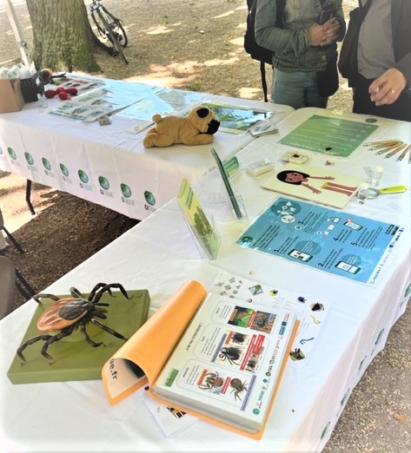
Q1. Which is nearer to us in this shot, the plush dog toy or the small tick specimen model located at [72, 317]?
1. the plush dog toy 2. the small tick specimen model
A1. 2.

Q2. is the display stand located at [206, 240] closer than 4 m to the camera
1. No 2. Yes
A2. 2.

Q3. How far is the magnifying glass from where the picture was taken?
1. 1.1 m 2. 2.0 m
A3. 2.

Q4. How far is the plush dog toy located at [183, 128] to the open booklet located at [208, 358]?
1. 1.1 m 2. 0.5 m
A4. 1.

